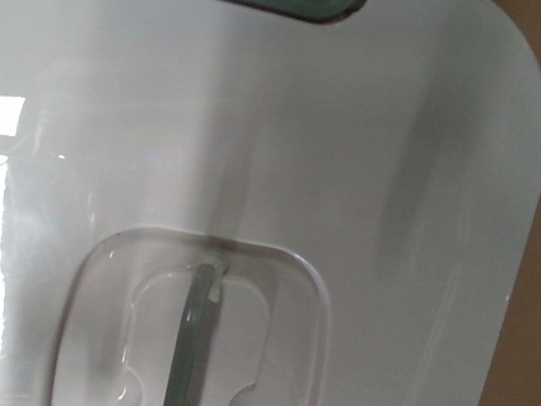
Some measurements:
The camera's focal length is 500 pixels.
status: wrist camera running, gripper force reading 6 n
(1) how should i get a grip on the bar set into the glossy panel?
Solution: slide a finger or jaw in from each side of the bar, using the hollow around it for room, and close gently.
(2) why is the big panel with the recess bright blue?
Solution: it isn't blue, the panel is a glossy pale grey or off-white.
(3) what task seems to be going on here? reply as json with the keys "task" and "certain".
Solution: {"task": "possibly approaching the bar in the recess of a glossy panel", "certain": false}
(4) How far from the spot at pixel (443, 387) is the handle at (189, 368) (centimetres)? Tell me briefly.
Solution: About 11.3 cm.
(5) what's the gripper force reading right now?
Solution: 6 n
